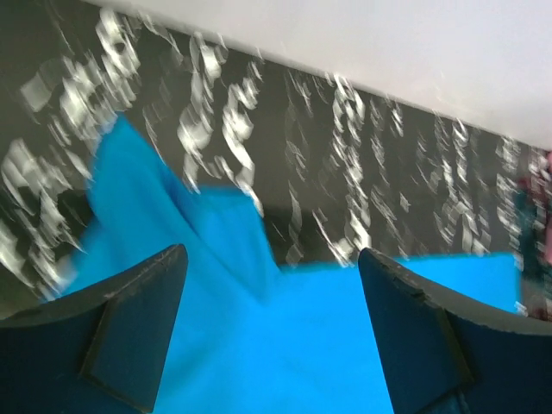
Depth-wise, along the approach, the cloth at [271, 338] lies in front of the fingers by 2.2cm.
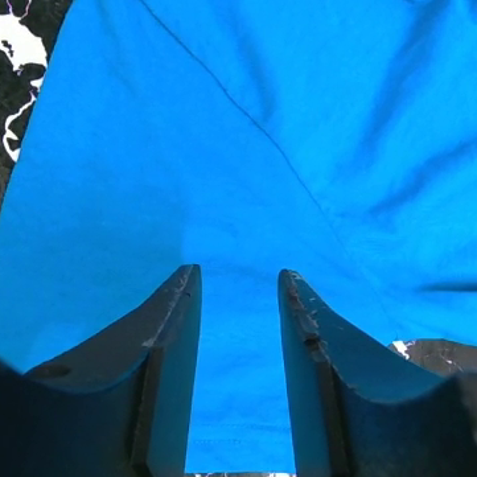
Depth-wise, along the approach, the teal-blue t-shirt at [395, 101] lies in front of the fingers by 12.5cm.
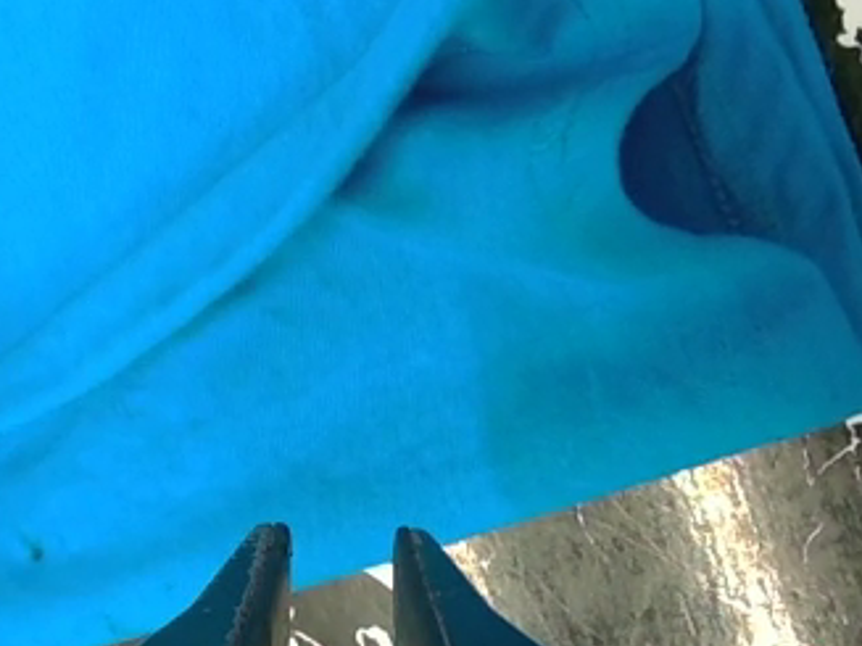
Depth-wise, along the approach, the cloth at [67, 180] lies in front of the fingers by 14.8cm.
